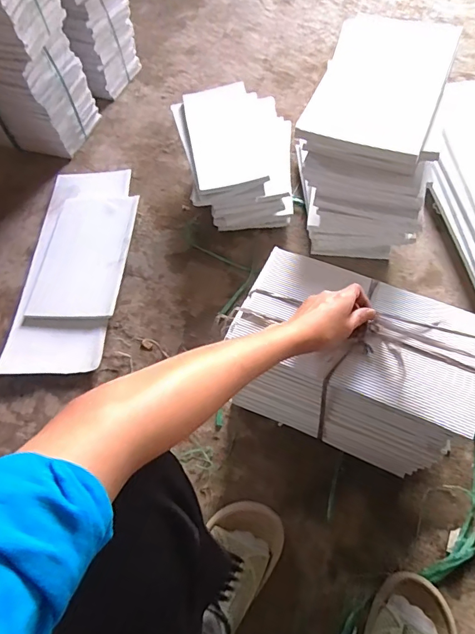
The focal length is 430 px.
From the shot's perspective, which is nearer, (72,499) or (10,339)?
(72,499)

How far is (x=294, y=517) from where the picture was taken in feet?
2.062

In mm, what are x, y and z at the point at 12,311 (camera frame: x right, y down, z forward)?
(-423, -11, 834)

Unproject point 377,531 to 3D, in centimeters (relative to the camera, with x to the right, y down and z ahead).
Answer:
(19.8, 30.1, 60.6)

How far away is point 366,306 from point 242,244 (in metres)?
0.416

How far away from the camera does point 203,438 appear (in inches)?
26.94

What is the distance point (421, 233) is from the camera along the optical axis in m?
0.841

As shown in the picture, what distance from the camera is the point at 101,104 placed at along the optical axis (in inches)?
43.90

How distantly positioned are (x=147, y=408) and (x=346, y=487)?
461mm

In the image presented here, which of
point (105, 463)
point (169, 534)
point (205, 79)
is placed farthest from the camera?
point (205, 79)

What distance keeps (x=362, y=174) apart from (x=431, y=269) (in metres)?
0.327

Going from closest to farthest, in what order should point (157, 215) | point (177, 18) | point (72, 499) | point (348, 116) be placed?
point (72, 499), point (348, 116), point (157, 215), point (177, 18)

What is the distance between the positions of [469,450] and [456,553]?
14.4 cm

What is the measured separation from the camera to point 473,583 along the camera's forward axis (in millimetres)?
562

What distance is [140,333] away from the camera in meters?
0.788

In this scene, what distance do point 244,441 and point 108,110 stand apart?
2.952ft

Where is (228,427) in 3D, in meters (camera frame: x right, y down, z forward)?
(-0.013, 0.177, 0.697)

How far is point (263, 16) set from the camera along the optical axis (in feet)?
4.190

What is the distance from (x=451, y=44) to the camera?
1.931ft

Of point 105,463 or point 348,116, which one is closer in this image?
point 105,463

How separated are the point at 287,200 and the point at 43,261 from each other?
1.625 feet

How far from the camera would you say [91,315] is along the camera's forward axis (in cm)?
77.6
